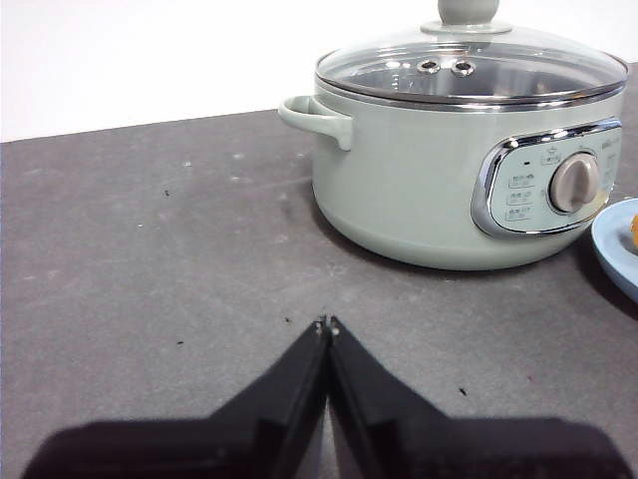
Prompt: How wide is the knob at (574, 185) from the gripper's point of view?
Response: 3.2 cm.

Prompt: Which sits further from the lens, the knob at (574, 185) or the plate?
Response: The plate.

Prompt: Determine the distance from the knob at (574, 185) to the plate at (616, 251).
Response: 10.8 cm.

